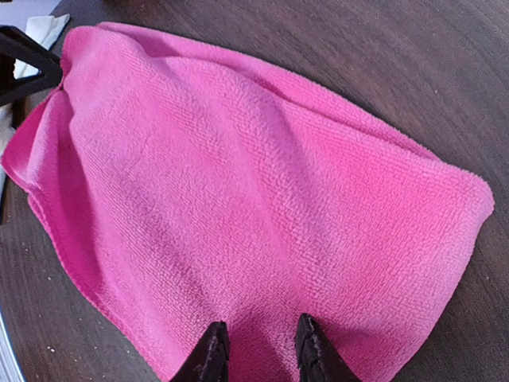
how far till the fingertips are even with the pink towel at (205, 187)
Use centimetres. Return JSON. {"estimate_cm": 3.6}
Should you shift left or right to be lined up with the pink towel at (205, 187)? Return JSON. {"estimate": "left"}
